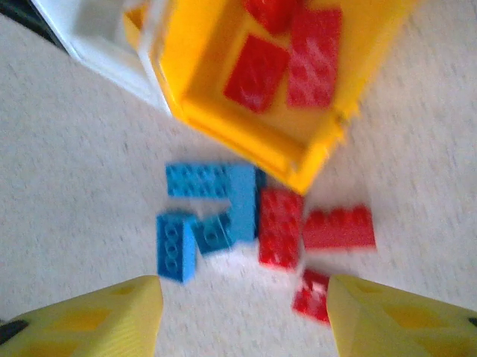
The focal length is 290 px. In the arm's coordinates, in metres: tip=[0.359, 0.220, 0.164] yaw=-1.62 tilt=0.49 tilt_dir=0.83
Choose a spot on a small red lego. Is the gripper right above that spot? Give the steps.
Small red lego: at (280, 204)
Going straight down, the gripper lands at: (316, 197)
Gap right in the picture ≈ -0.024 m
Gap up in the picture ≈ -0.003 m
Picture right, in the arm's axes = (cos(yaw), sin(yaw)) = (cos(-1.62), sin(-1.62)) = (-0.049, -0.999)
Picture up, in the arm's axes = (-sin(yaw), cos(yaw)) = (0.999, -0.049)
Move = gap right * picture right + gap up * picture up = -0.024 * (-0.049, -0.999) + (-0.003) * (0.999, -0.049) = (-0.002, 0.024) m
Goal = tip + move = (0.359, 0.220) + (-0.002, 0.024) = (0.357, 0.244) m
Distance to move = sqrt((-0.002)^2 + 0.024^2) = 0.024 m
Lined up (within 0.02 m)? 0.024 >= 0.02, so no
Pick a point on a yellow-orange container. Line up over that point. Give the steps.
Yellow-orange container: at (201, 36)
Going straight down, the gripper lands at: (316, 197)
Gap right in the picture ≈ -0.070 m
Gap up in the picture ≈ 0.116 m
Picture right, in the arm's axes = (cos(yaw), sin(yaw)) = (cos(-1.62), sin(-1.62)) = (-0.049, -0.999)
Picture up, in the arm's axes = (-sin(yaw), cos(yaw)) = (0.999, -0.049)
Move = gap right * picture right + gap up * picture up = -0.070 * (-0.049, -0.999) + 0.116 * (0.999, -0.049) = (0.119, 0.064) m
Goal = tip + move = (0.359, 0.220) + (0.119, 0.064) = (0.478, 0.284) m
Distance to move = sqrt(0.119^2 + 0.064^2) = 0.135 m
Lined up to begin with (within 0.02 m)? 0.135 >= 0.02, so no
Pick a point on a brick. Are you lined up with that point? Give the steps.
Brick: at (176, 245)
Going straight down, the gripper lands at: (316, 197)
Gap right in the picture ≈ -0.123 m
Gap up in the picture ≈ -0.049 m
Picture right, in the arm's axes = (cos(yaw), sin(yaw)) = (cos(-1.62), sin(-1.62)) = (-0.049, -0.999)
Picture up, in the arm's axes = (-sin(yaw), cos(yaw)) = (0.999, -0.049)
Move = gap right * picture right + gap up * picture up = -0.123 * (-0.049, -0.999) + (-0.049) * (0.999, -0.049) = (-0.043, 0.125) m
Goal = tip + move = (0.359, 0.220) + (-0.043, 0.125) = (0.316, 0.345) m
Distance to move = sqrt((-0.043)^2 + 0.125^2) = 0.132 m
Lined up (within 0.02 m)? 0.132 >= 0.02, so no
